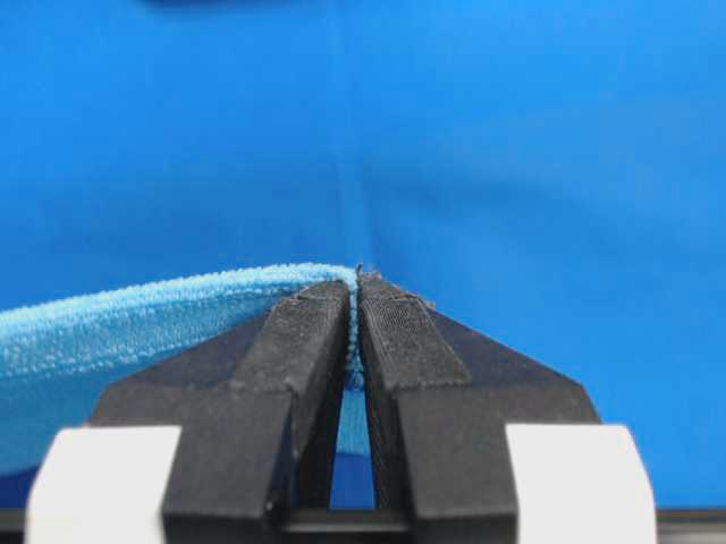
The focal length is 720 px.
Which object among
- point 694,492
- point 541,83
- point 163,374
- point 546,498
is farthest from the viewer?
point 541,83

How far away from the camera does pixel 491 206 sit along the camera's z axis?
0.809ft

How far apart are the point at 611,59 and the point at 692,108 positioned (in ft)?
0.111

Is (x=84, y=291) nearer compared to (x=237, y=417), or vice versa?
(x=237, y=417)

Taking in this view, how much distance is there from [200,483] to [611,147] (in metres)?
0.219

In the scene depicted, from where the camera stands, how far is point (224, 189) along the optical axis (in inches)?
10.11

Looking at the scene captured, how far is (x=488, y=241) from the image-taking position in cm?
24.2

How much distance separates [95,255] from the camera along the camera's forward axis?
25.0 centimetres

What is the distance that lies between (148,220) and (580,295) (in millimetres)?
149

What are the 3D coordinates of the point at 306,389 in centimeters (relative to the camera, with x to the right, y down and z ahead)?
(-0.6, 1.6, 9.7)

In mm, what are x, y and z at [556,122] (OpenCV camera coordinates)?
(74, -52, 259)

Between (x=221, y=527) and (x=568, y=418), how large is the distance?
0.132 ft

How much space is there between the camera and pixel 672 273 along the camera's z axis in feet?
0.762

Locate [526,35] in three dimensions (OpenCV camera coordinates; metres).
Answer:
(0.067, -0.088, 0.274)

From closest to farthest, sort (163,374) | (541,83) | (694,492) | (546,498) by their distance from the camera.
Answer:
1. (546,498)
2. (163,374)
3. (694,492)
4. (541,83)

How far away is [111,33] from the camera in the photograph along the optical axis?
0.288 meters

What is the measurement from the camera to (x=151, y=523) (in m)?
0.068

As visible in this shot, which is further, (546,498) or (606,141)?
(606,141)

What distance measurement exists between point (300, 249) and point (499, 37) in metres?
0.114

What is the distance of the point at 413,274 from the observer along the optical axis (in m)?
0.238

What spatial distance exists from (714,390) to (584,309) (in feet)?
0.145

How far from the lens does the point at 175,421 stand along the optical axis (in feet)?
0.284
